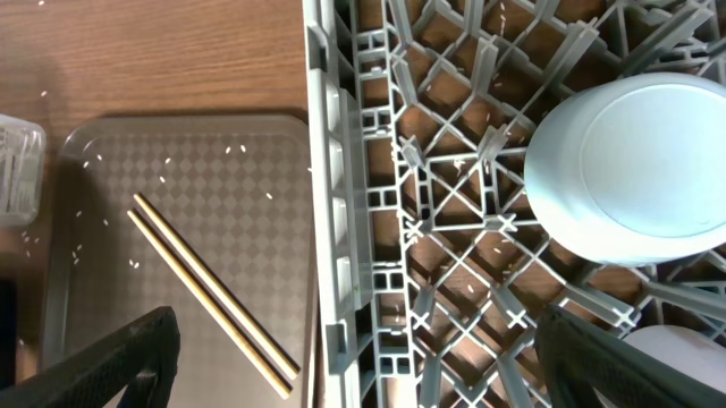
In this picture, how far from the camera is the white bowl at pixel (631, 170)? I need it in inches.
7.5
In this picture, how far from the camera is the spot at pixel (309, 389)? I need it in inches.
12.5
In this picture, how far from the camera is the spot at pixel (592, 381)? I need it in inches.
2.8
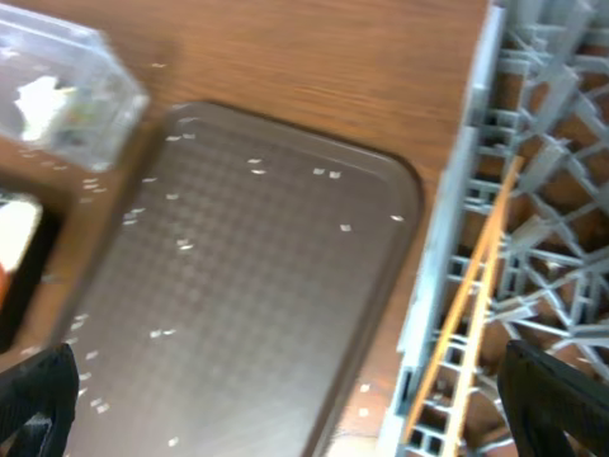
In this picture, how far from the camera is the spot at pixel (335, 156)? I need it in inches.
15.7
In this picture, how far from the camera is the spot at pixel (168, 192)? I need it in inches.
17.2
In this picture, how far from the camera is the spot at pixel (352, 151)? I need it in inches.
15.6
